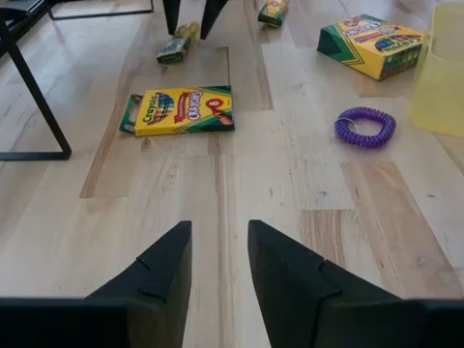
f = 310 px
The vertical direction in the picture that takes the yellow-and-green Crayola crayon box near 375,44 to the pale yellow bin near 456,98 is down.
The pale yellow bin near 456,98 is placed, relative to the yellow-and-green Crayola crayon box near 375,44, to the right in this shot.
